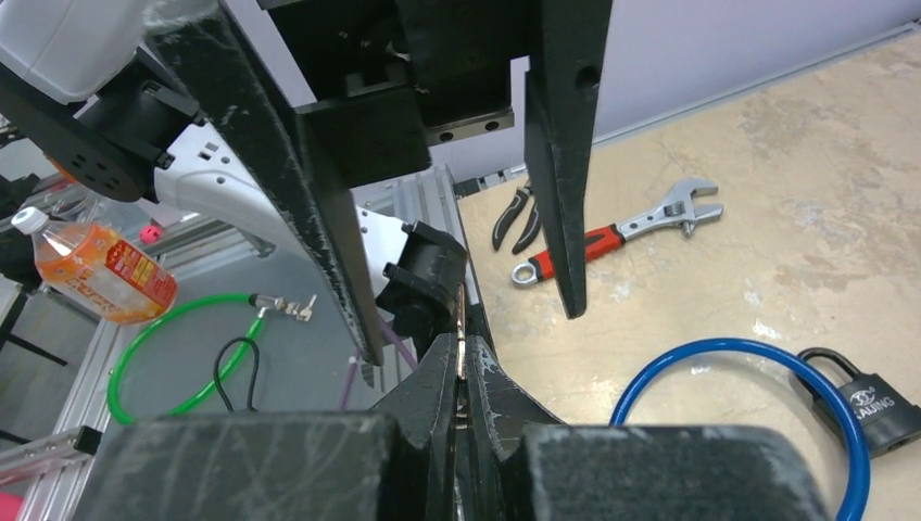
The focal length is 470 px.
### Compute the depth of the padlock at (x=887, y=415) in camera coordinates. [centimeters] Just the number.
34

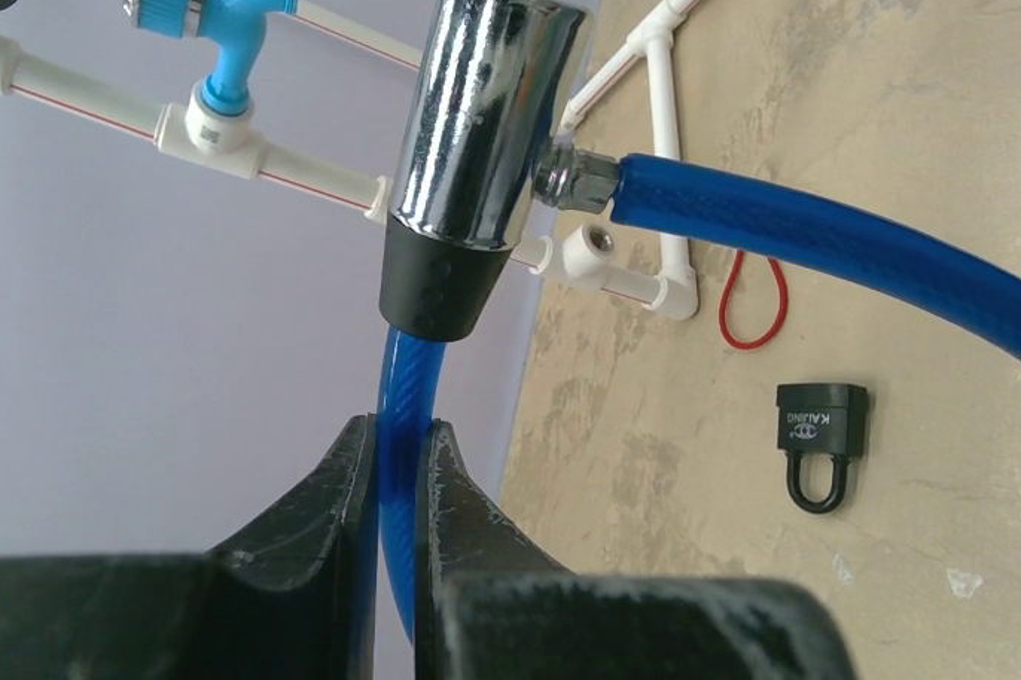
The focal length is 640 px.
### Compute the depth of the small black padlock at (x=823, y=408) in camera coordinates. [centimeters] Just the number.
43

